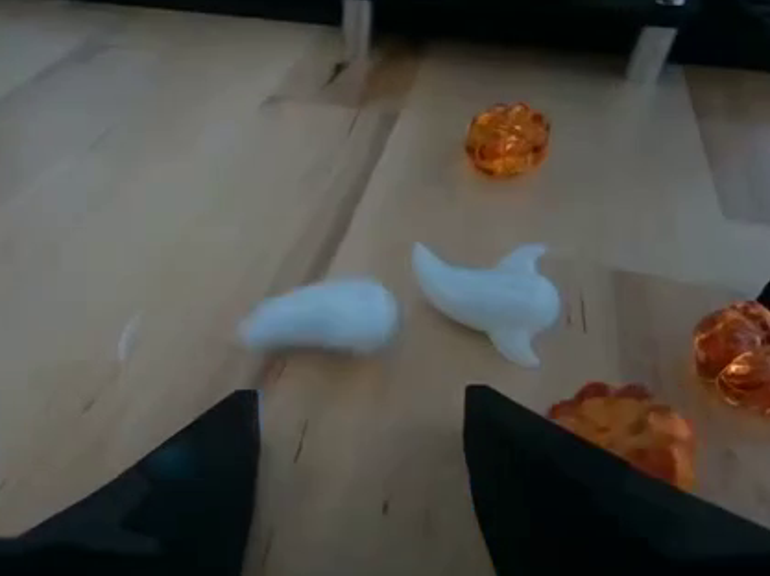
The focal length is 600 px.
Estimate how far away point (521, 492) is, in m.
0.081
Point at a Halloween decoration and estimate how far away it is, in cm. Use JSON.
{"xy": [767, 360], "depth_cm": 10.8}
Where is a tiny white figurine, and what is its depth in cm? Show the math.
Position in the image: (501, 300)
Edges: (434, 305), (558, 305)
Size in pixels = 558 - 434 = 124 px
Real size ~ 2.6 cm
Depth = focal length * real size / size in pixels = 600 * 2.6 / 124 = 12.6 cm
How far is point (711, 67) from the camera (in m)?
0.210
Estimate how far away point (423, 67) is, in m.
0.214
